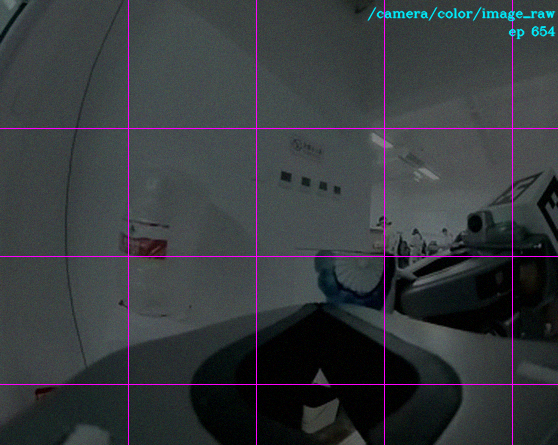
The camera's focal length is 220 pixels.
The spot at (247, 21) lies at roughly 104.4 centimetres from the camera.
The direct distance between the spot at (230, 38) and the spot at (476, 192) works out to 622.5 centimetres.
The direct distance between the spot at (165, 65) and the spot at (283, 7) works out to 105.6 centimetres.
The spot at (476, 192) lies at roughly 426.1 centimetres from the camera.
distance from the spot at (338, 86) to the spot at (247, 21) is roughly 79.1 centimetres
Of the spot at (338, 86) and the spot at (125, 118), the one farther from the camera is the spot at (338, 86).
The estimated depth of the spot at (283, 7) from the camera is 118.8 centimetres.
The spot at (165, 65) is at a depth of 80.9 centimetres.
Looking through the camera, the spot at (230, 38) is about 99.1 centimetres away.
